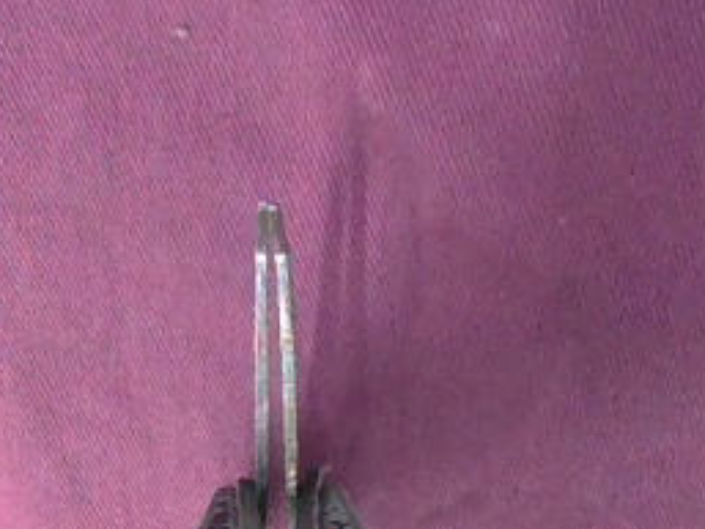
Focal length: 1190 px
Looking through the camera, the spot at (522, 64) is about 5.1 inches away.
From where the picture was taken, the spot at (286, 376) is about 5.7 inches away.
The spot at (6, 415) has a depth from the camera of 6.0 inches.
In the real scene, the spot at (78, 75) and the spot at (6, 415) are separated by 1.9 inches, point to point.
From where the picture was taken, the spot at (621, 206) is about 5.2 inches away.
